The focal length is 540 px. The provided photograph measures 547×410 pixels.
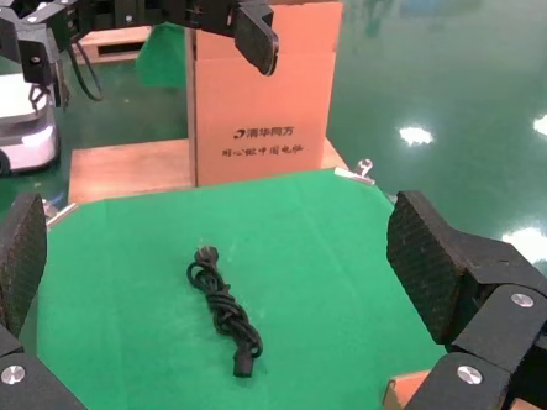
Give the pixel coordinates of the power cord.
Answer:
(227, 309)

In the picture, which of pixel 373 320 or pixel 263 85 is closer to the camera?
pixel 373 320

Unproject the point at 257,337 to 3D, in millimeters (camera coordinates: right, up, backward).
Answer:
(-24, -169, -699)

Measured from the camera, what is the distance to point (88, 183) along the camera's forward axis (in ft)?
7.094

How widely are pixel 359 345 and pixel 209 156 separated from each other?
1.099 m

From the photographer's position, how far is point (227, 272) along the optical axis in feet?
2.642

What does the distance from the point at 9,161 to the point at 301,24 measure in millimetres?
1435

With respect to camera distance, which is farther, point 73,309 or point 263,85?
point 263,85

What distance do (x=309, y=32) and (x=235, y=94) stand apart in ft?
0.893

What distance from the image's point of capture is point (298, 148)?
5.890 ft

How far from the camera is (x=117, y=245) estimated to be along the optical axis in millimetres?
838

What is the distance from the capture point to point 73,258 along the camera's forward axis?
80.2 centimetres

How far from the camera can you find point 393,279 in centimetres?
81.7

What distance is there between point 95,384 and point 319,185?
53.8 centimetres

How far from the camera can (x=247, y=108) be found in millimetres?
1637

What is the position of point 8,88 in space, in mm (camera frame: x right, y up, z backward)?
(-1194, 526, -2252)

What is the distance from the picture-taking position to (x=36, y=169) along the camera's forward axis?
7.517ft

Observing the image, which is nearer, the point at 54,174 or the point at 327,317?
the point at 327,317
